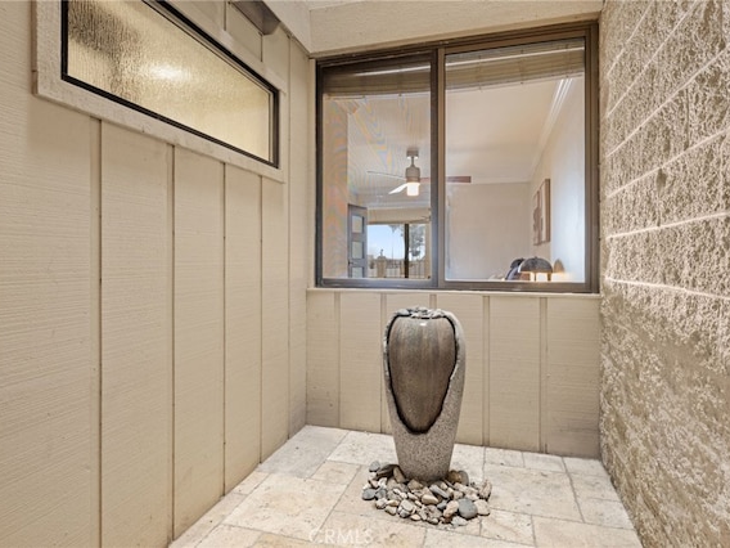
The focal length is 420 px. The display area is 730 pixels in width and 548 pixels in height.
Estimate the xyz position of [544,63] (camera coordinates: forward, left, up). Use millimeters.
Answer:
(2283, -984, 1152)

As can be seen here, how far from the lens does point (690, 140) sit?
1.09 m

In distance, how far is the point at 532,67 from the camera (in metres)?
2.31

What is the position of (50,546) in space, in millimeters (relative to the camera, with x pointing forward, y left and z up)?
(1111, 809, -701)

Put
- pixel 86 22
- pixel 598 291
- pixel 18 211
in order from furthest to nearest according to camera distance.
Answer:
pixel 598 291 → pixel 86 22 → pixel 18 211

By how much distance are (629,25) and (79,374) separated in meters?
2.23

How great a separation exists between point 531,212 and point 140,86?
6.60 feet

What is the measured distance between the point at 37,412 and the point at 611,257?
215cm

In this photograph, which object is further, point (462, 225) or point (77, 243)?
point (462, 225)

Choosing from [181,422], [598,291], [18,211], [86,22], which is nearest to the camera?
[18,211]

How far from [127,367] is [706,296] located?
163cm

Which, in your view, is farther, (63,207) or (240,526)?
(240,526)

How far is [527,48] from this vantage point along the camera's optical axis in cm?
229

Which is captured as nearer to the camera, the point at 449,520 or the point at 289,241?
the point at 449,520

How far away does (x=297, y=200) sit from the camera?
7.96ft

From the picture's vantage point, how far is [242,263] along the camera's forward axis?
1.92 meters

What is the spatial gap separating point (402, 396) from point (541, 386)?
86 centimetres

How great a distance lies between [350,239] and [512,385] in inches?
49.6

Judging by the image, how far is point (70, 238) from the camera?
1.16 m

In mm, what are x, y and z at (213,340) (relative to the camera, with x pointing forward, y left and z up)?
(1737, 614, -269)

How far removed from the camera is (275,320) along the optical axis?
2215mm

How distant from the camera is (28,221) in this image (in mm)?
1059

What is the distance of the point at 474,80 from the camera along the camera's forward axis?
2.40 meters
